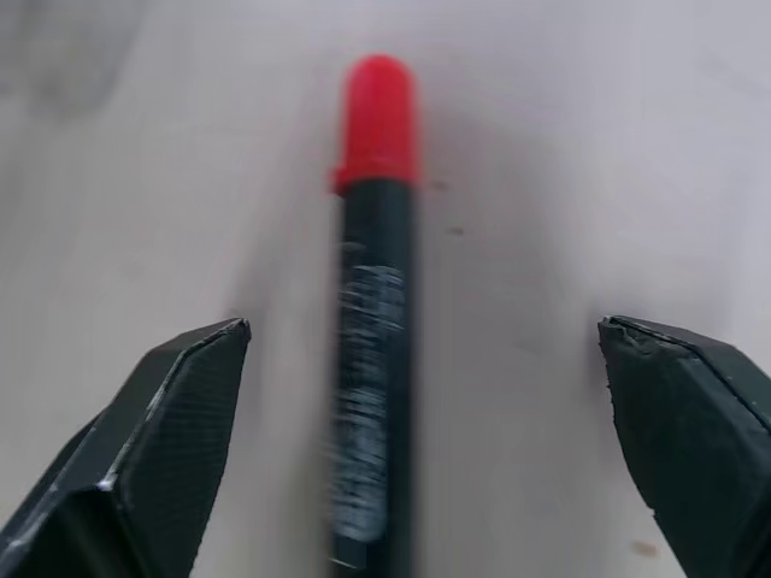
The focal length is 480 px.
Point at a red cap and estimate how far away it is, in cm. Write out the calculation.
Pixel: (378, 147)
Opposite edges: (345, 124), (415, 124)
Size in the image = 415 - 345 = 70 px
Actual size ≈ 1.6 cm
Distance = focal length × actual size / size in the image = 480 × 1.6 / 70 = 11.0 cm
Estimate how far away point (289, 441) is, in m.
0.098
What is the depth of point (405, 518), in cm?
8.2
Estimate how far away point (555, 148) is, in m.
0.112
